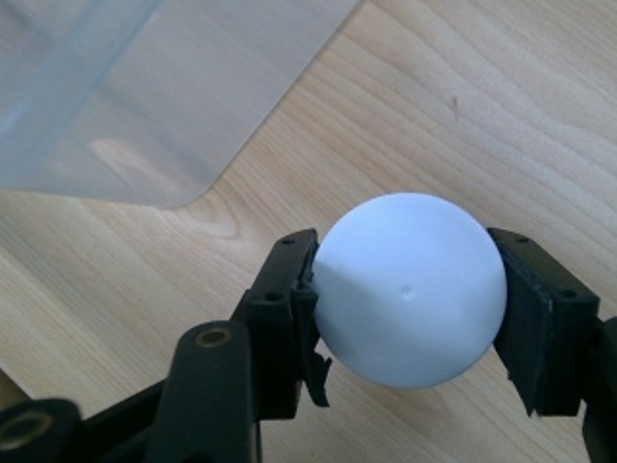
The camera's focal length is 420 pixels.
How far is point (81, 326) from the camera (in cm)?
18.8
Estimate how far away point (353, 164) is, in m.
0.180
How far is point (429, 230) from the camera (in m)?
0.088
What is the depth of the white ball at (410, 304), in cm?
8.7
